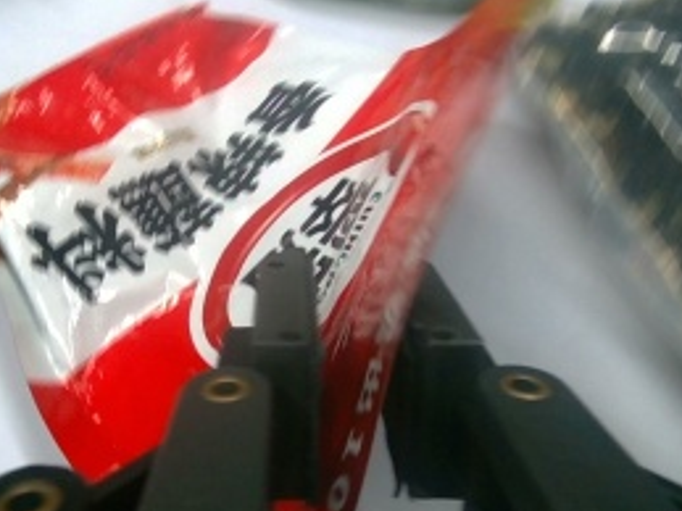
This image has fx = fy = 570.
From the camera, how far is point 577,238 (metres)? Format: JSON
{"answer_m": 0.168}
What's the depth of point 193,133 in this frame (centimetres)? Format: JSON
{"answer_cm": 19.4}
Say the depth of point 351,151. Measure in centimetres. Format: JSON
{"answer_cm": 17.5}
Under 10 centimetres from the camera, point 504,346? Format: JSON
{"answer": false}
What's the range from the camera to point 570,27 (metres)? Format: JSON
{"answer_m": 0.191}
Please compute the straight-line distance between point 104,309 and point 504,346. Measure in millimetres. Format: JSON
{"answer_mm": 101}
